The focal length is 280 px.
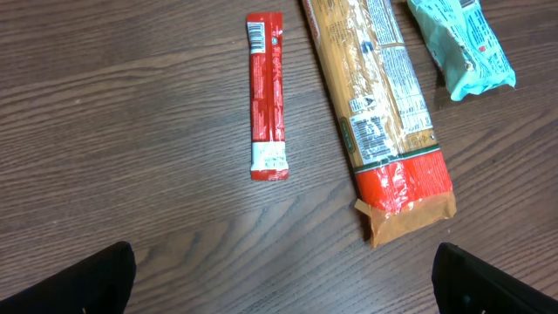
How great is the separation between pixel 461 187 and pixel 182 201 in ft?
0.888

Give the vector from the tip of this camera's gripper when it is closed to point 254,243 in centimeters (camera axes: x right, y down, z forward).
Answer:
(-2.2, 4.1, 15.2)

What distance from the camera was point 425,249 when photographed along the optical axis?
271 mm

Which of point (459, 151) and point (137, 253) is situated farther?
point (459, 151)

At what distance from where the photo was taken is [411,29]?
297 mm

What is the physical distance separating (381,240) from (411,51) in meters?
0.195

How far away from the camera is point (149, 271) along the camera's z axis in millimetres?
232

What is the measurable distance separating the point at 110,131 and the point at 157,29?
3.99 inches

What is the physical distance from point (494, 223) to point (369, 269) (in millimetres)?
143

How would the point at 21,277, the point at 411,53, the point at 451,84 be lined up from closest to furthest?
the point at 21,277 → the point at 451,84 → the point at 411,53

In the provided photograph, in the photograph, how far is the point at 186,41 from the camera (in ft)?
0.848

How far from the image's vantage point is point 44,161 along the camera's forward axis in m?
0.229

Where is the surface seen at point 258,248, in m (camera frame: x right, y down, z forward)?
(-0.019, 0.079, 0.248)

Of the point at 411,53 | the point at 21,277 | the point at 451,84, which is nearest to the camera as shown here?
the point at 21,277

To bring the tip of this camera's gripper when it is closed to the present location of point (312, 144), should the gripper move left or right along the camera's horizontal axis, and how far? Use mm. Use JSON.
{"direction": "right", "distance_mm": 31}

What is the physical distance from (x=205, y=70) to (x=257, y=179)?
0.110m

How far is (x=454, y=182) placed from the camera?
28.4 cm

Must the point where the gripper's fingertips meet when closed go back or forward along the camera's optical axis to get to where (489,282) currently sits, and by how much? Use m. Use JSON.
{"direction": "back", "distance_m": 0.030}

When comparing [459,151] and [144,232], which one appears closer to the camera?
[144,232]

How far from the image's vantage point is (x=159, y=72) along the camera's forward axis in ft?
0.825

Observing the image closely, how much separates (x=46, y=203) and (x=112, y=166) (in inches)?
2.23

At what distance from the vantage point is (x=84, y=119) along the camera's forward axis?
23.7 cm

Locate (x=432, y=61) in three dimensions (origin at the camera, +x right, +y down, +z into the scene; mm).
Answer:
(160, -102, 296)

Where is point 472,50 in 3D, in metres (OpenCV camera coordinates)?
(0.187, -0.104, 0.271)

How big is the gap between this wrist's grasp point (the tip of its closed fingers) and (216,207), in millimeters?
160

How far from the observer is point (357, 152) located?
9.89 inches

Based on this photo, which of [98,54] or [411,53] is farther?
[411,53]
